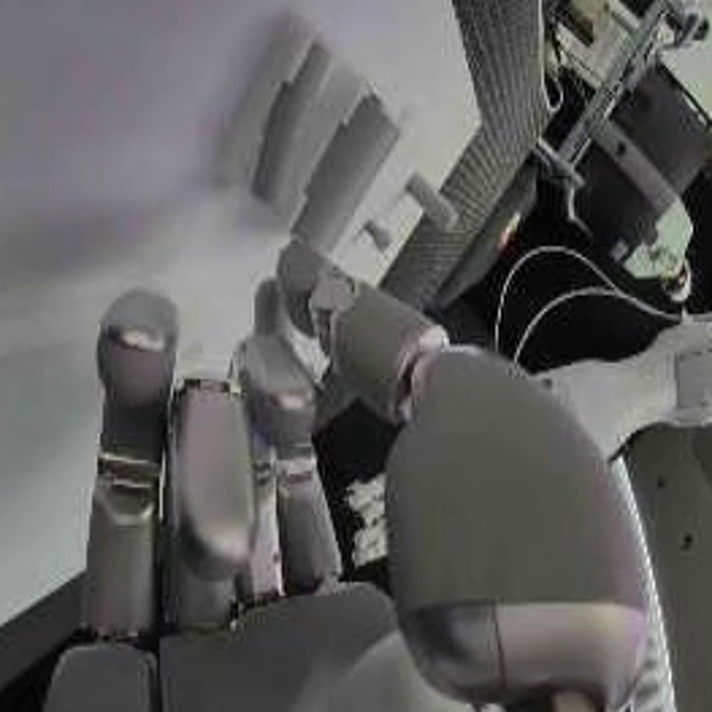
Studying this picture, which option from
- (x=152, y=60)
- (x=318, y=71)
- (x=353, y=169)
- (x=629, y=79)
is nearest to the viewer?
(x=152, y=60)

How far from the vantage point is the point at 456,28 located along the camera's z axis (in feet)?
0.589

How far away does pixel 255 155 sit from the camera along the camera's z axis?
132mm

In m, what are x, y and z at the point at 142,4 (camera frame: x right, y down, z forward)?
(-0.053, -0.072, 0.066)

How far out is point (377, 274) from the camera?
0.352 metres

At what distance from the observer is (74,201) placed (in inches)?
3.26

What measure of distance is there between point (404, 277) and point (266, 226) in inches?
12.77

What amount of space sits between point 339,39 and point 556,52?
4.253 ft

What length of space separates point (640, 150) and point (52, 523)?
5.044 feet

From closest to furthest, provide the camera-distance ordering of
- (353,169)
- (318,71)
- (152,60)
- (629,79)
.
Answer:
(152,60) → (318,71) → (353,169) → (629,79)

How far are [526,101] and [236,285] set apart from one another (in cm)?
43.3

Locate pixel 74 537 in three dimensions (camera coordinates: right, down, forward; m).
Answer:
(-0.176, 0.090, 0.174)

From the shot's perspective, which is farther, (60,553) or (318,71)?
(60,553)

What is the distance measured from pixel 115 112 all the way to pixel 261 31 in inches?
2.00

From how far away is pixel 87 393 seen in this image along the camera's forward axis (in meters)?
0.124

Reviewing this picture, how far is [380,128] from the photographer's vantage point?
0.450ft

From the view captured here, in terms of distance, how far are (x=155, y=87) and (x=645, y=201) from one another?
1.443 metres

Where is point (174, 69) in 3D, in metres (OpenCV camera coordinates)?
(-0.051, -0.067, 0.085)

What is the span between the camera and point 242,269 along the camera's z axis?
0.172 m

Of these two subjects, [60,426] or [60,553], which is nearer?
[60,426]

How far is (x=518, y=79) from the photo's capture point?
335 millimetres

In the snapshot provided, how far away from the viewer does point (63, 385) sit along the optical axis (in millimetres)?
111

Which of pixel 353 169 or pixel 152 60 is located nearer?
pixel 152 60
